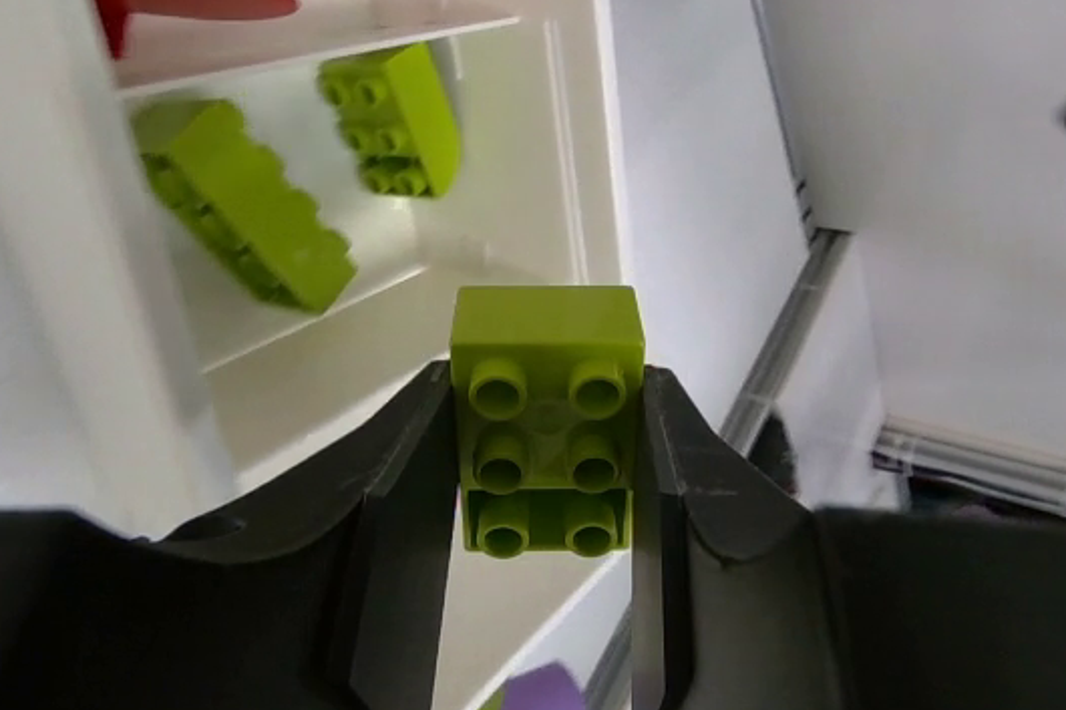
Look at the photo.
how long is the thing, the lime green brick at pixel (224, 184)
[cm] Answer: 6.9
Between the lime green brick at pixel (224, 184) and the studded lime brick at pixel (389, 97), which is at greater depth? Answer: studded lime brick
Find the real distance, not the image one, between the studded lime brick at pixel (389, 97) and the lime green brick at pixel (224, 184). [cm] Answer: 6.2
